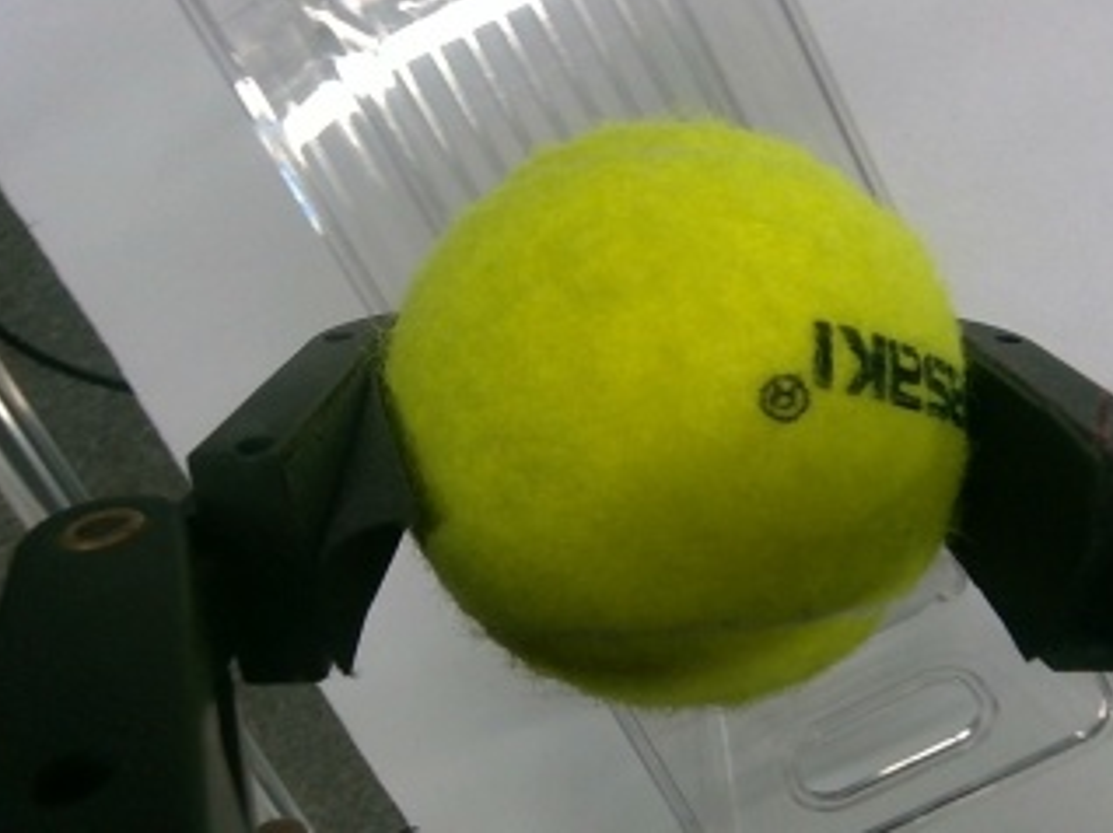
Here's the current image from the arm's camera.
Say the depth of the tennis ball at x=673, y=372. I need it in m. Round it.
0.07
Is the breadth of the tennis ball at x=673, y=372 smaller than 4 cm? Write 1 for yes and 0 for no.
0
